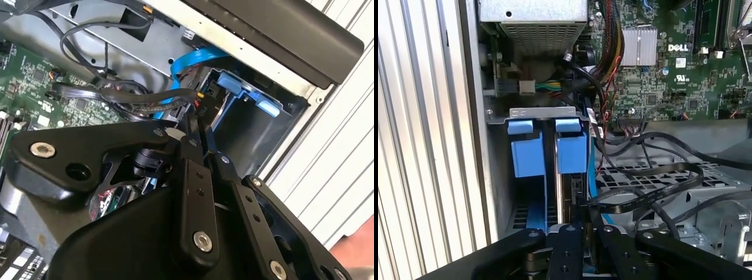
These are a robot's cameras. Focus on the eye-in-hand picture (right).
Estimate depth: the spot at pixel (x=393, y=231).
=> 12.3in
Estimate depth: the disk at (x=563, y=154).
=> 6.4in
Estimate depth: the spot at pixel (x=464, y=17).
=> 5.0in
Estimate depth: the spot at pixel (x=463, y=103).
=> 11.5in
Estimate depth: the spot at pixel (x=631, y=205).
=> 6.5in
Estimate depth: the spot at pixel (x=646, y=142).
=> 12.9in
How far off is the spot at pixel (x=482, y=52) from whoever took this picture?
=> 5.5in
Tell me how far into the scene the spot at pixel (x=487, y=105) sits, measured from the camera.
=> 5.8in
